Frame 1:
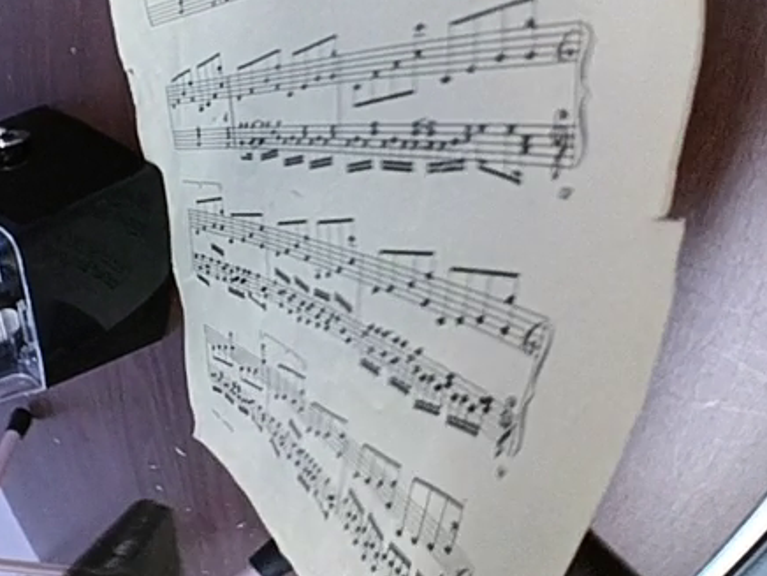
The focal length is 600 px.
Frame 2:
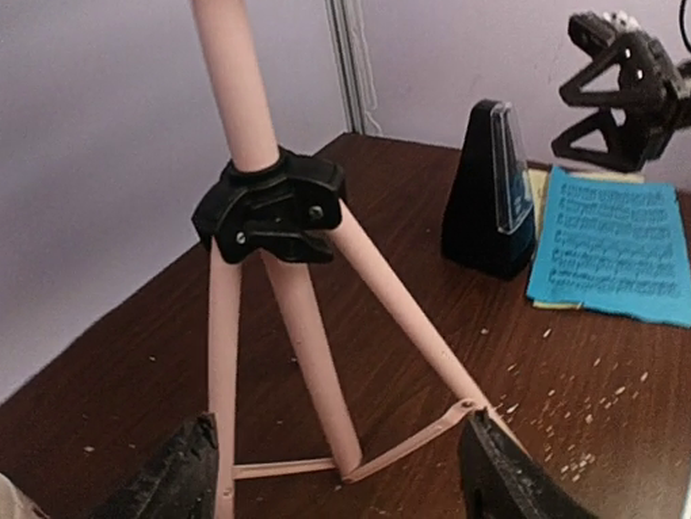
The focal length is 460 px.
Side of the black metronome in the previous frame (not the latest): left.
